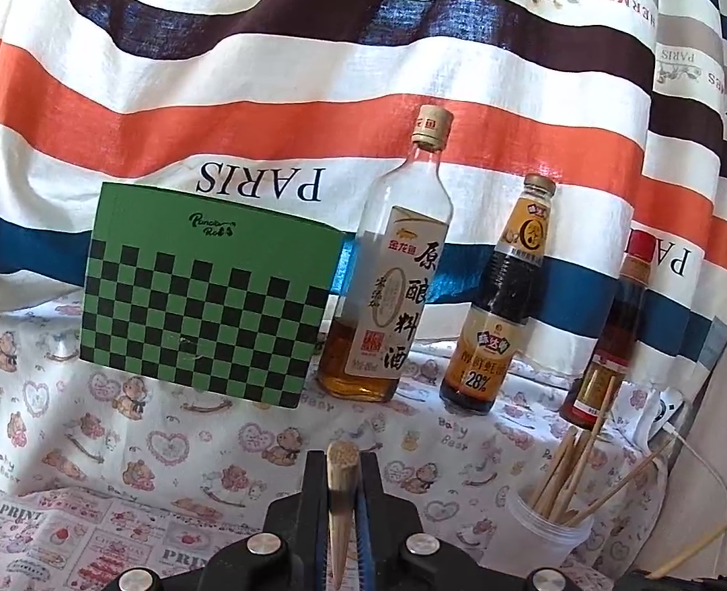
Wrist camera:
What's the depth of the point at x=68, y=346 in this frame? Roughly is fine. The point at x=68, y=346 appears at a camera distance of 11 in.
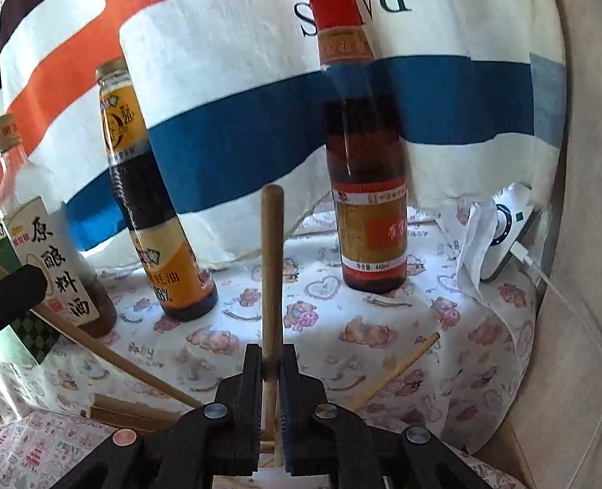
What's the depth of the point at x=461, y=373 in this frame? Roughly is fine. The point at x=461, y=373 appears at a camera distance of 10 in.
